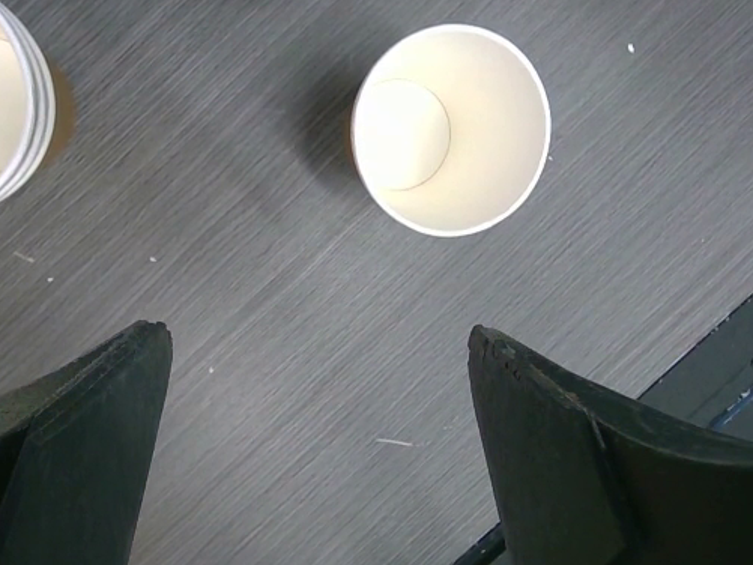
Is the target, the cup near [451, 114], left or right of where the fingers are?
Answer:
right
Give me the depth of the cup near [451, 114]. In cm, please.
Answer:
32.9
